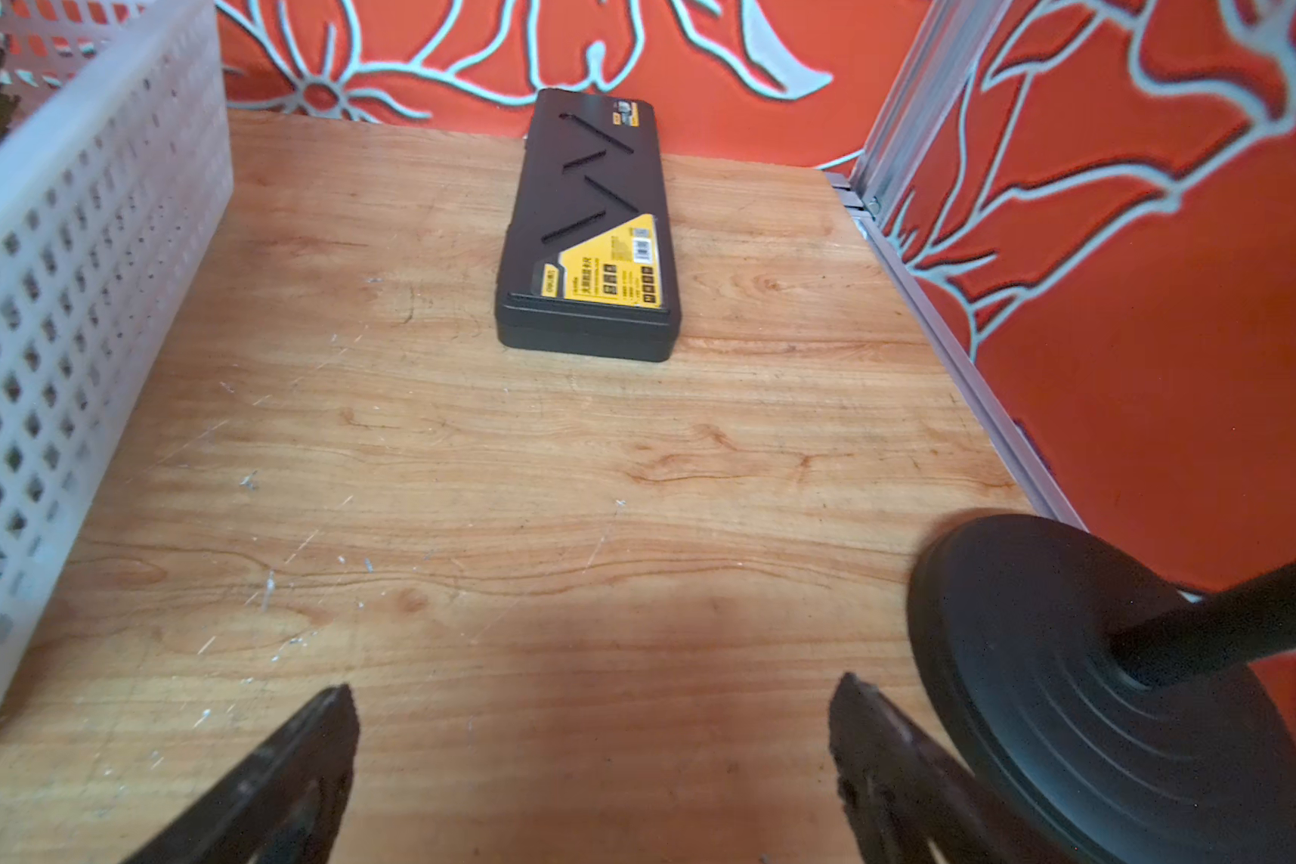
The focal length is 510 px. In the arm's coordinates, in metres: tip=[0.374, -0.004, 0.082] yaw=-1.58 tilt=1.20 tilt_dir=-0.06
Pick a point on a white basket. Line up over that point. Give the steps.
White basket: pixel (44, 335)
Spot straight below the gripper: (571, 782)
Gap right in the picture ≈ -0.154 m
Gap up in the picture ≈ 0.083 m
Picture right, in the arm's axes = (cos(yaw), sin(yaw)) = (cos(-1.58), sin(-1.58)) = (-0.009, -1.000)
Picture up, in the arm's axes = (-sin(yaw), cos(yaw)) = (1.000, -0.009)
Move = gap right × picture right + gap up × picture up = -0.154 × (-0.009, -1.000) + 0.083 × (1.000, -0.009) = (0.084, 0.153) m
New position = tip + move = (0.374, -0.004) + (0.084, 0.153) = (0.458, 0.149) m
Length of the move = √(0.084² + 0.153²) = 0.175 m
Already lined up (within 0.02 m)? 0.175 ≥ 0.02, so no
